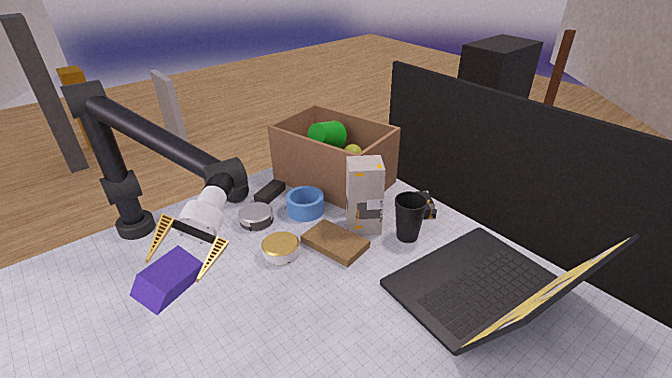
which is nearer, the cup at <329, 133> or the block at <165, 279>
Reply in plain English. The block, by the look of it.
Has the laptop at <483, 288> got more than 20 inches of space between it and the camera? yep
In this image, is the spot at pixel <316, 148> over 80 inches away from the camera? nope
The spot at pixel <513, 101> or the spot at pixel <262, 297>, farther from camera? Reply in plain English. the spot at pixel <513, 101>
